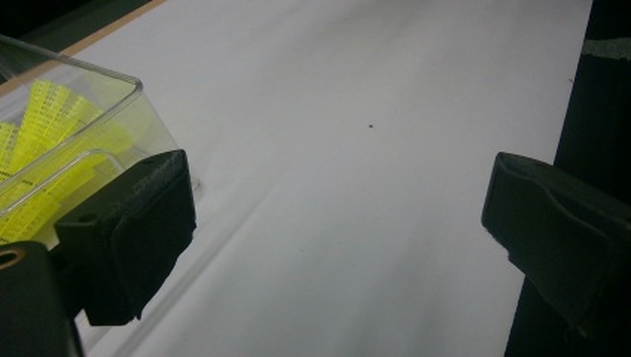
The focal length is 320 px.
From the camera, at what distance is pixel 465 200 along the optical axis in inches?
6.90

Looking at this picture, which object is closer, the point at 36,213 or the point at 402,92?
the point at 36,213

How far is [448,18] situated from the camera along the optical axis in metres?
0.307

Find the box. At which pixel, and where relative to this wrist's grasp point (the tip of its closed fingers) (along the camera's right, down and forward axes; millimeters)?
(137, 112), offset (-91, -28, 48)

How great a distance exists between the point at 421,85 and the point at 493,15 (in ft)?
0.418

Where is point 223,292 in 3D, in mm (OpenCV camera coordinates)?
(-46, 57, 163)

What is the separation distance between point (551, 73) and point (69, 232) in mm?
290

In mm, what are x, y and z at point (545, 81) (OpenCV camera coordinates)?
(163, -70, 228)

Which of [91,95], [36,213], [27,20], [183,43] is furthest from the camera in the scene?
[27,20]

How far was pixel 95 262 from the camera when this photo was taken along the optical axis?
6.3 cm

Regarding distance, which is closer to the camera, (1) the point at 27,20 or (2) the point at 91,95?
(2) the point at 91,95

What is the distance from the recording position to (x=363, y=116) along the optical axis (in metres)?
0.233

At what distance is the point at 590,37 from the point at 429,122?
160 mm

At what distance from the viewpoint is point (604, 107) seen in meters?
0.202

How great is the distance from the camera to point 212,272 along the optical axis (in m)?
0.171

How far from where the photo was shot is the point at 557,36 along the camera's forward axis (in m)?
0.260

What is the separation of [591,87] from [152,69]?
380mm

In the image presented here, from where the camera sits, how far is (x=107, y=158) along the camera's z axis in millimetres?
150
